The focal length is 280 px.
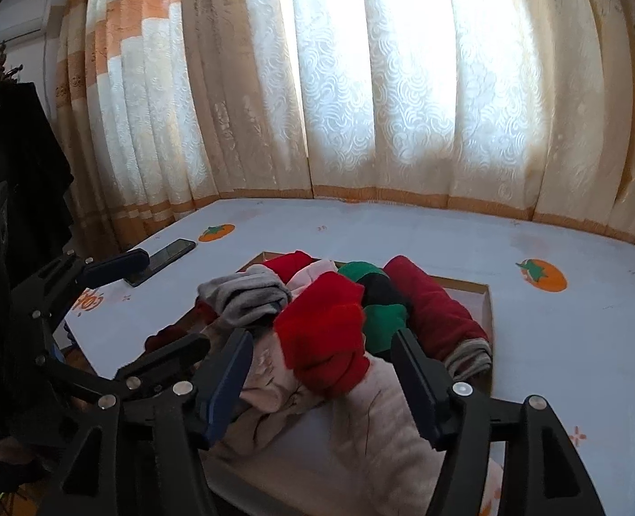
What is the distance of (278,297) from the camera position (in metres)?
0.235

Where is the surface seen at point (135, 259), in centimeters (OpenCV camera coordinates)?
(-14.3, 0.1, 18.5)

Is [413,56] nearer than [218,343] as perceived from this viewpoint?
No

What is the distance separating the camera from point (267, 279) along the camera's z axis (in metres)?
0.236

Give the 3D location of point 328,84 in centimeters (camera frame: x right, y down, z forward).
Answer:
(2.2, -36.0, 49.3)

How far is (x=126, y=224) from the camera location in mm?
1148

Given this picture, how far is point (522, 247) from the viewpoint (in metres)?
0.370

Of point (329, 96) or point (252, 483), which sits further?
point (329, 96)

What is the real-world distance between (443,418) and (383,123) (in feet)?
1.767

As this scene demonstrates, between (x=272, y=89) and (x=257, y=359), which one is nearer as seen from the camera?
(x=257, y=359)

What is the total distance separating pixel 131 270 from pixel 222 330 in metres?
0.096

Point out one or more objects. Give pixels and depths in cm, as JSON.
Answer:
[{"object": "curtain", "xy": [407, 88], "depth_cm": 43.2}, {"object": "smooth wooden drawer", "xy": [488, 308], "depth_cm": 24.7}, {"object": "phone", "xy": [167, 256], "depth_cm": 50.1}]

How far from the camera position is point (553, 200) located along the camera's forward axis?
15.55 inches

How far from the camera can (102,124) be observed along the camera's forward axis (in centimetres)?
89.0

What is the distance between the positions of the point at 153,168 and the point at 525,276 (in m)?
1.068

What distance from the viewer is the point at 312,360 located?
0.160 meters

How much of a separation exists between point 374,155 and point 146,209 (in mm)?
925

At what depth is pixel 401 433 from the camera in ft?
0.393
